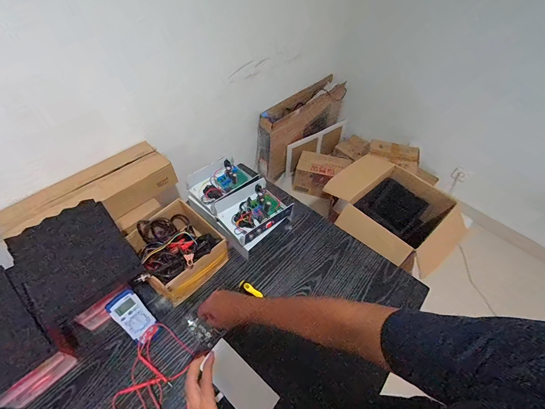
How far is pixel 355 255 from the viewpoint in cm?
84.8

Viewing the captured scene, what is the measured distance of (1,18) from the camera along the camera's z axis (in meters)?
0.95

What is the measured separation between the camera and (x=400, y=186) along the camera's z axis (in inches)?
46.37

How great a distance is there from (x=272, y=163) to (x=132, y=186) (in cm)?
99.1

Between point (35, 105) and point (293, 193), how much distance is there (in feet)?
4.78

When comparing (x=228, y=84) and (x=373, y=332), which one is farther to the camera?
(x=228, y=84)

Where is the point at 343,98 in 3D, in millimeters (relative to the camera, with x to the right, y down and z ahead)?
(519, -780, 2001)

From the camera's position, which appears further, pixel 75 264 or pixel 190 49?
pixel 190 49

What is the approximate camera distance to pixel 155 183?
1058mm

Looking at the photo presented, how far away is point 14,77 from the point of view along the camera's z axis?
98.6 cm

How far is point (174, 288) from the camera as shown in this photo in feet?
2.16

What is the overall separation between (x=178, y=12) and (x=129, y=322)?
1363mm

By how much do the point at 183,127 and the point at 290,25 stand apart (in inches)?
33.18

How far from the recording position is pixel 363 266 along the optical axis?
2.709 ft

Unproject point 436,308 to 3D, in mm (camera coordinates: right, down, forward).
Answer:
(1041, 661, 1763)

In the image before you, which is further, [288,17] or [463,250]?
[463,250]

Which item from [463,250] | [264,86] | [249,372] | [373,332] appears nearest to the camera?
[373,332]

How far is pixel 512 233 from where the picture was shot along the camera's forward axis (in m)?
1.85

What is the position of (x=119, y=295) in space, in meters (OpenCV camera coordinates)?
(-0.365, 0.215, 0.640)

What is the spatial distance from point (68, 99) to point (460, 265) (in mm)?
2333

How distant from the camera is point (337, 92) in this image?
76.95 inches

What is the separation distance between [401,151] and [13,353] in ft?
6.21

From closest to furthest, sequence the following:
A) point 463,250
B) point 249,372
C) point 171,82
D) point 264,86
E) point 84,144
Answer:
1. point 249,372
2. point 84,144
3. point 171,82
4. point 264,86
5. point 463,250
